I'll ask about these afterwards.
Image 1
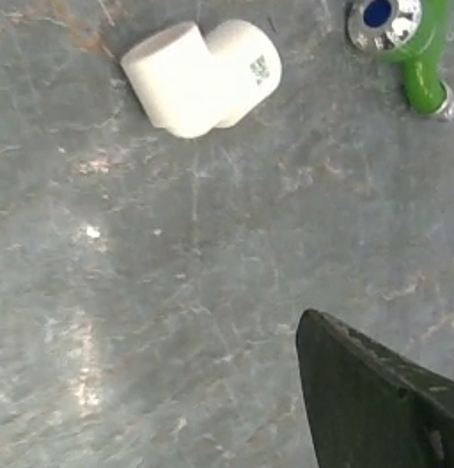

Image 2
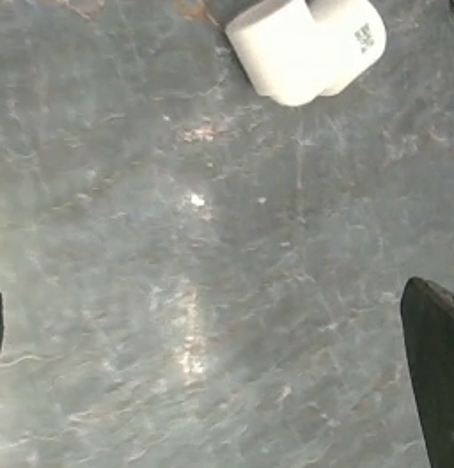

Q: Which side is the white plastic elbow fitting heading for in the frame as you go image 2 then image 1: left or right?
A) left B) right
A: A
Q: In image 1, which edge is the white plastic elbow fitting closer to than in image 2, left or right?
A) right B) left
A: B
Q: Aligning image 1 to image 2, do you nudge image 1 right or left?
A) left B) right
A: B
